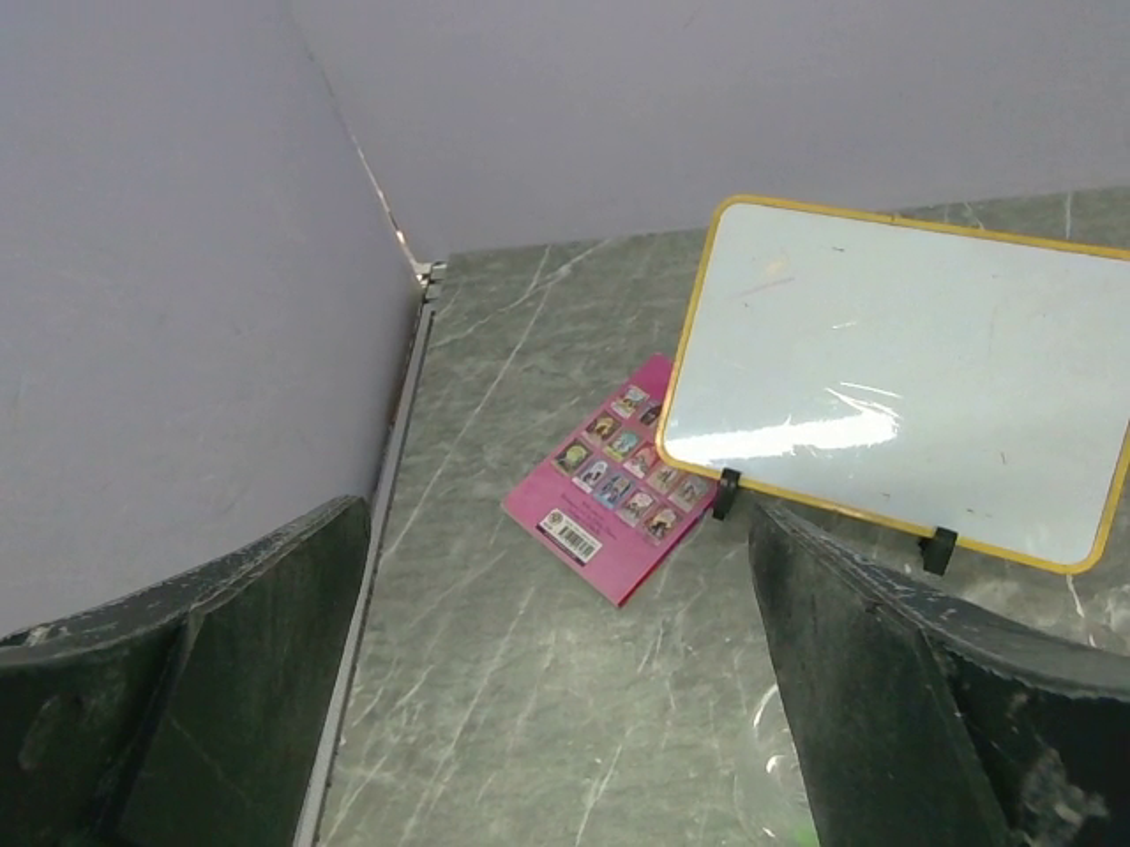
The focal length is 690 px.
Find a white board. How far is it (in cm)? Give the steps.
Pixel: (908, 374)
Edge pixels: (874, 522), (948, 225)
Span in the image = √((948 − 874)² + (522 − 225)²) = 306 px
True span ≈ 21.1 cm
Distance from the camera = focal length × true span ÷ span in the image = 690 × 21.1 ÷ 306 = 47.6 cm
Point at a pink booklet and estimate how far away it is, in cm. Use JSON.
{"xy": [602, 502], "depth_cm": 55.1}
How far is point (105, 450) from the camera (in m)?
0.35
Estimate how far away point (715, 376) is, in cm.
51.7
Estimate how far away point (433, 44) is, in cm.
57.9
